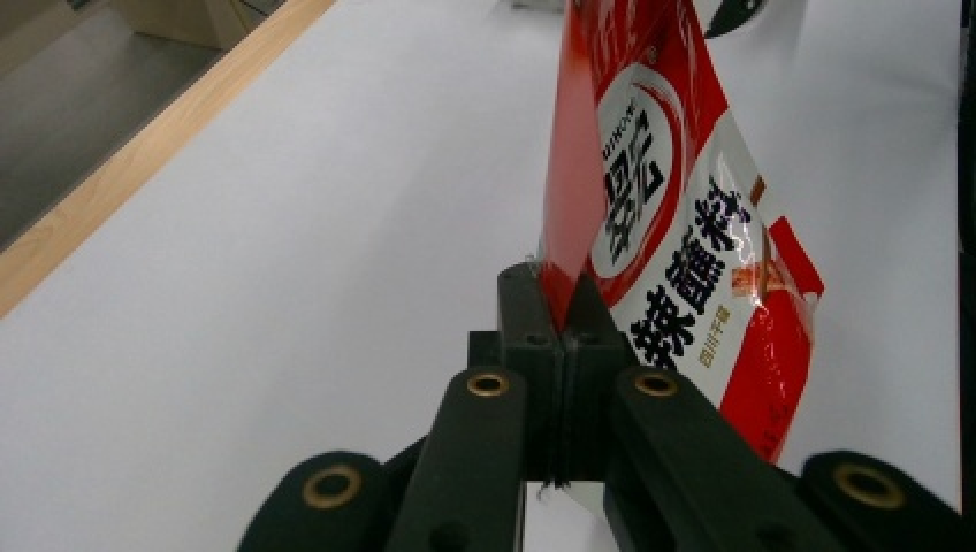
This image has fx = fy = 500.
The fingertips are 0.14 m off the work surface.
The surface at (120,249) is 0.00 m above the work surface.
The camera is 0.24 m above the work surface.
